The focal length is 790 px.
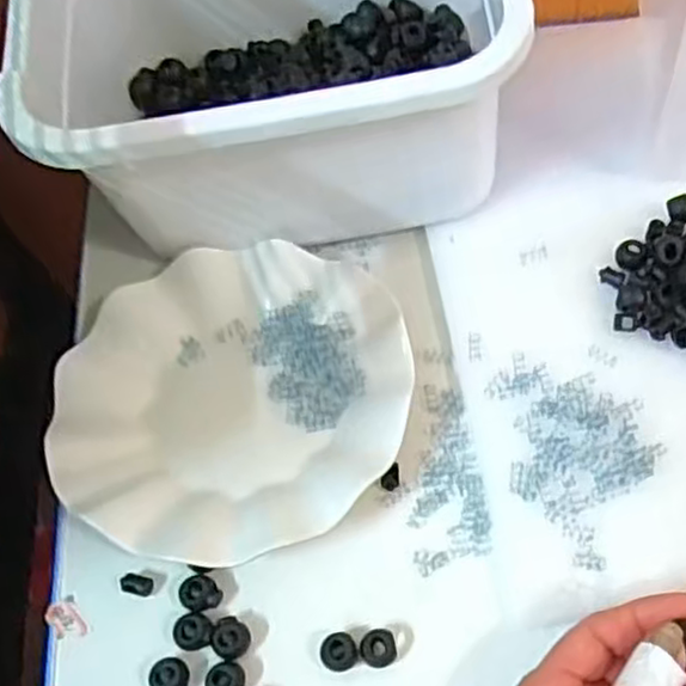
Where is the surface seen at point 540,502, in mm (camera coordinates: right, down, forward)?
(98, 79, 379)

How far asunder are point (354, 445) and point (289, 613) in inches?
3.52

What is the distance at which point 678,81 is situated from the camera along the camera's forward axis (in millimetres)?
566

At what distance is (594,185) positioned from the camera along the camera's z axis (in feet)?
1.54

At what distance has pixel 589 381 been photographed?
40.7 centimetres

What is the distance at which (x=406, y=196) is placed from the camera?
0.46 meters

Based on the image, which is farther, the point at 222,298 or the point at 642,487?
the point at 222,298

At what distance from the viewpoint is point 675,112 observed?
55.8cm

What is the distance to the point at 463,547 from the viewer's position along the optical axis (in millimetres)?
385

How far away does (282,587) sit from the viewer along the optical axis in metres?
0.39

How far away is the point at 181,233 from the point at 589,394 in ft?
0.80

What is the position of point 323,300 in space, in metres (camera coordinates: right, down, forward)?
(-0.009, -0.022, 0.453)

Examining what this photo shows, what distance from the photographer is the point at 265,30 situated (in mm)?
549

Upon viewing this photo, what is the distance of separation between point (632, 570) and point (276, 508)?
7.01 inches

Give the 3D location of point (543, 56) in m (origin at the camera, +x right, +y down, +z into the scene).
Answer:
(0.130, -0.181, 0.521)

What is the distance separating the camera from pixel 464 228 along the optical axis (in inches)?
18.79

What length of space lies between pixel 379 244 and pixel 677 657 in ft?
0.97

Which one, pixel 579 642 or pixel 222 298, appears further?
pixel 222 298

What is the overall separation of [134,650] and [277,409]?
0.14m

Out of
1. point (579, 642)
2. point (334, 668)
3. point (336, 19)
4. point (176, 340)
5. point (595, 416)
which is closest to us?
point (579, 642)

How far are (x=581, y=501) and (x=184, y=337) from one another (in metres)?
0.24

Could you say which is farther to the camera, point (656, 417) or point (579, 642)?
point (656, 417)

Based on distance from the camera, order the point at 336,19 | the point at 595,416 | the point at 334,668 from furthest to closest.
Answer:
the point at 336,19, the point at 595,416, the point at 334,668
